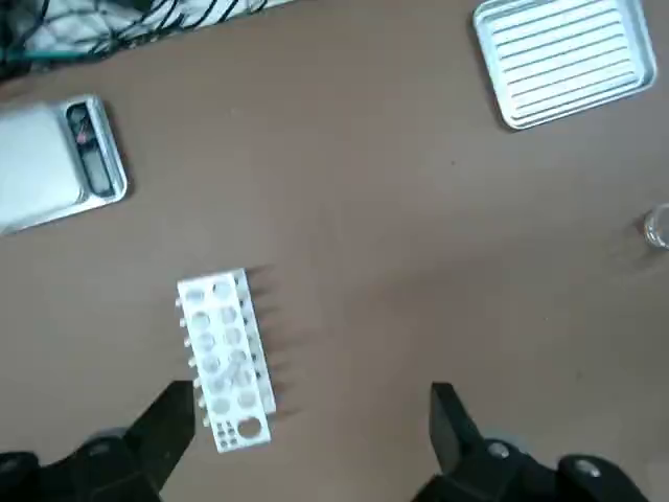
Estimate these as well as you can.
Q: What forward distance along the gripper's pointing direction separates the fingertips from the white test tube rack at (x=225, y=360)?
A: 33.9cm
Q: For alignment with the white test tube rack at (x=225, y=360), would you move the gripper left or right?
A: left
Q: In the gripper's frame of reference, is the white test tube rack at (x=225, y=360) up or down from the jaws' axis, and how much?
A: down: 12.4cm
